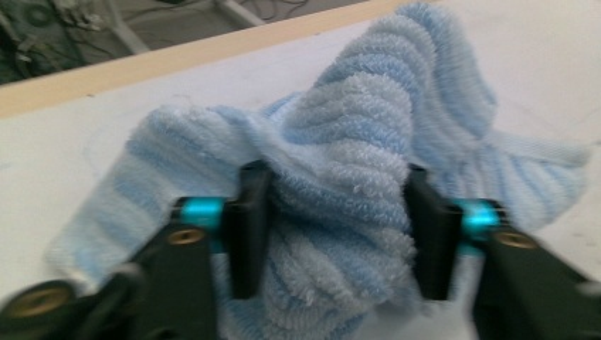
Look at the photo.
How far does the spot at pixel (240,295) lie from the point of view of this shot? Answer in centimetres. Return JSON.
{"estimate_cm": 7.7}
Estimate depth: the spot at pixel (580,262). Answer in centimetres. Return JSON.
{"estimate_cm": 15.1}
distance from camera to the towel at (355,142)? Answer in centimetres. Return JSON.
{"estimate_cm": 9.0}
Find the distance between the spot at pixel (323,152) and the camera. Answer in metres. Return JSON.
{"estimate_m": 0.096}
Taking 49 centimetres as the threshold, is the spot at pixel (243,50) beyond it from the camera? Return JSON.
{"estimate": false}
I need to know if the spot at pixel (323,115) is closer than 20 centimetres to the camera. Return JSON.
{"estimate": true}
